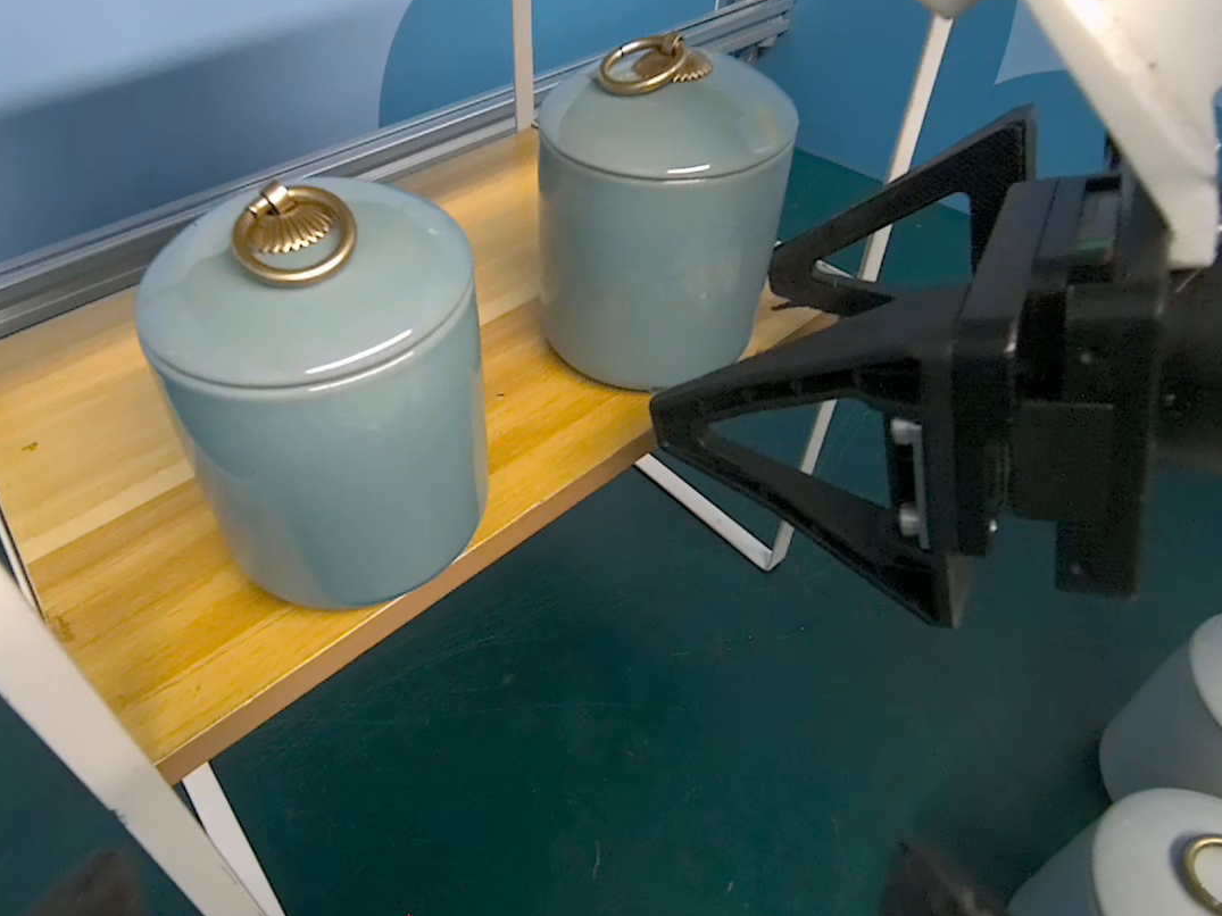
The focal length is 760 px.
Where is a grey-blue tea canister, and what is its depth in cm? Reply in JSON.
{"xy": [306, 310], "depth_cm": 14.7}
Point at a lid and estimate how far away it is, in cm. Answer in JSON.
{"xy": [358, 254], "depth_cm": 15.4}
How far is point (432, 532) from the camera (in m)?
0.184
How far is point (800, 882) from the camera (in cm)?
29.3
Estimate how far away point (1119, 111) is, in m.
0.130
